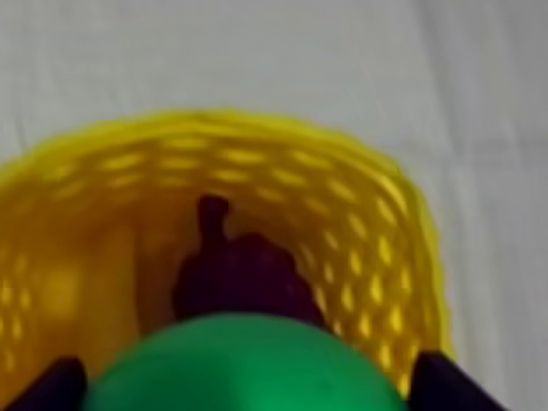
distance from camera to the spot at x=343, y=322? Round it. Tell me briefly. Somewhere near 31 cm.
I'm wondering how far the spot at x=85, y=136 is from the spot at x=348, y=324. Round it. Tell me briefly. It comes to 15 cm.
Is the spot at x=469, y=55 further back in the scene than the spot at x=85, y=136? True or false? True
